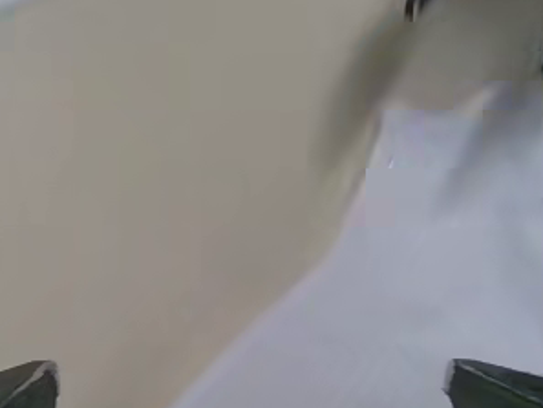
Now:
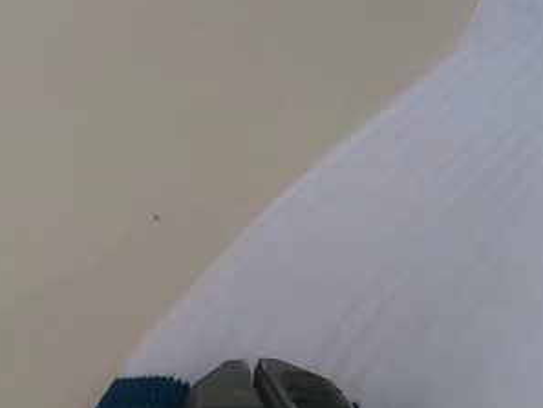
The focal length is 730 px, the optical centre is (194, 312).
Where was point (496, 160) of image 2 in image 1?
[341, 393]
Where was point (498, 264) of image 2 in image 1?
out of view
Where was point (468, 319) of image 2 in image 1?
out of view
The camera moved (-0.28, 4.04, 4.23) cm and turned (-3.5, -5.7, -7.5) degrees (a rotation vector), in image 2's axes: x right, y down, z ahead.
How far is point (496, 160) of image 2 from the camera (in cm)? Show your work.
Same point in image 1: (341, 393)
Lens distortion: small
Corrected for the turn = (341, 393) rotated by (3.5, 5.7, 7.5) degrees = (408, 373)
Shift in y = 373 - 160 = 213 px
Pixels from centre = 373 - 312 = 61 px
Depth = (focal length × move down - pixels from centre × move ahead) / shift = (730 × 4.04 - 61 × 4.23) / 213 = (2949.2 - 258.03) / 213 = 2691.17 / 213 = 12.6 cm
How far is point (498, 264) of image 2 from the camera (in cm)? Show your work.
Same point in image 1: out of view, so can't triangulate
Depth ≈ 11.4 cm
